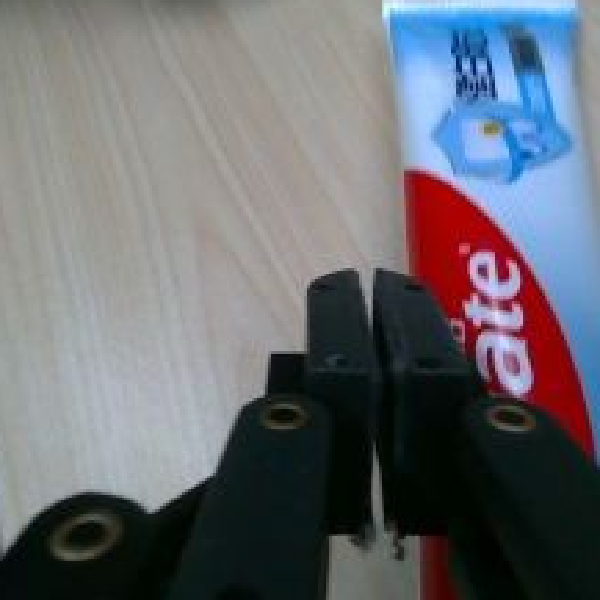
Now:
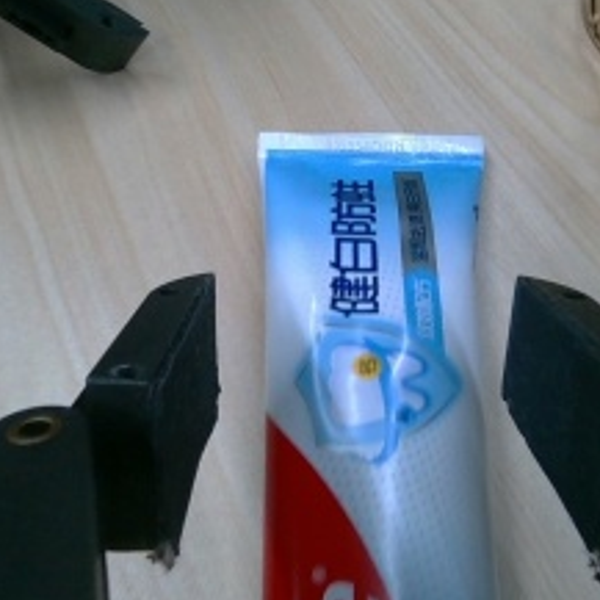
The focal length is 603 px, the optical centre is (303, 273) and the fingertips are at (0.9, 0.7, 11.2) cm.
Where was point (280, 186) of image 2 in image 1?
[404, 32]
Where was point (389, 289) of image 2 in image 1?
[505, 84]
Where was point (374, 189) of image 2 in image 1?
[483, 30]
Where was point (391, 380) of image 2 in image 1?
[512, 135]
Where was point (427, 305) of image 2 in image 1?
[538, 93]
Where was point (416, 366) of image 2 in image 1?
[532, 127]
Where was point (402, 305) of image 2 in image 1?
[517, 93]
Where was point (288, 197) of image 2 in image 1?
[412, 38]
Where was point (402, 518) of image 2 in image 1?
[530, 215]
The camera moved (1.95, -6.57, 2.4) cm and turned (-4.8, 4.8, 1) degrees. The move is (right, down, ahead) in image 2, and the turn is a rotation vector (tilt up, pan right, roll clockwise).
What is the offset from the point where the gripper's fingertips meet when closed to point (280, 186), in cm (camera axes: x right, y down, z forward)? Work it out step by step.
Same point in image 1: (404, 32)
Lens distortion: small
With the camera's turn undone = (404, 32) rotated by (4.8, -4.8, -1) degrees = (351, -27)
Parallax in y = -27 - 186 = -213 px
Pixels from centre = -27 - 273 = -300 px
Depth = (focal length × move down - pixels from centre × move ahead) / parallax = (603 × (-6.57) - (-300) × 2.4) / (-213) = (-3961.71 - (-720)) / (-213) = -3241.71 / (-213) = 15.2 cm
Right of the camera = (x - centre x) × depth / focal length = (280 - 303) × 15.2 / 603 = -0.6 cm
Down from the camera = (y - centre y) × depth / focal length = (186 - 273) × 15.2 / 603 = -2.2 cm
Offset = (right, down, depth) - fingertips = (-0.6, -2.2, 15.2) - (0.9, 0.7, 11.2) = (-1.5, -2.9, 4.0) cm
Would closing now pinch that exact spot? no
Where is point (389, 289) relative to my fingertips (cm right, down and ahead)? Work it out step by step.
Same point in image 1: (505, 84)
Lens distortion: small
With the camera's turn undone = (505, 84) rotated by (4.8, -4.8, -1) degrees = (452, 29)
Parallax in y = 29 - 289 = -260 px
Pixels from centre = 29 - 273 = -244 px
Depth = (focal length × move down - pixels from centre × move ahead) / parallax = (603 × (-6.57) - (-244) × 2.4) / (-260) = (-3961.71 - (-585.6)) / (-260) = -3376.11 / (-260) = 13.0 cm
Right of the camera = (x - centre x) × depth / focal length = (389 - 303) × 13.0 / 603 = 1.9 cm
Down from the camera = (y - centre y) × depth / focal length = (289 - 273) × 13.0 / 603 = 0.3 cm
Offset = (right, down, depth) - fingertips = (1.9, 0.3, 13.0) - (0.9, 0.7, 11.2) = (1.0, -0.4, 1.8) cm
Would closing now pinch that exact spot? no
